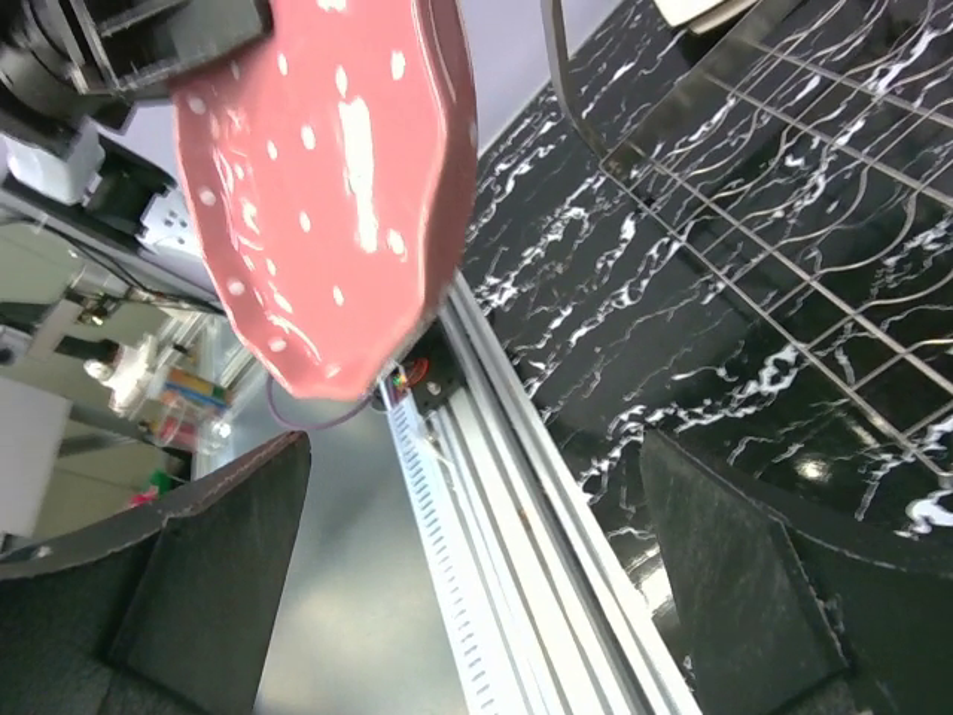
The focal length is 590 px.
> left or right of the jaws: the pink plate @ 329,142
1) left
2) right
1
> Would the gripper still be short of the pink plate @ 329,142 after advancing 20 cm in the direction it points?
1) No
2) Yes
1
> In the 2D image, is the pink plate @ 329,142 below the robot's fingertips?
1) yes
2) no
2
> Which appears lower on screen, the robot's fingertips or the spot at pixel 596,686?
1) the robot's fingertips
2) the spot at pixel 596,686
2
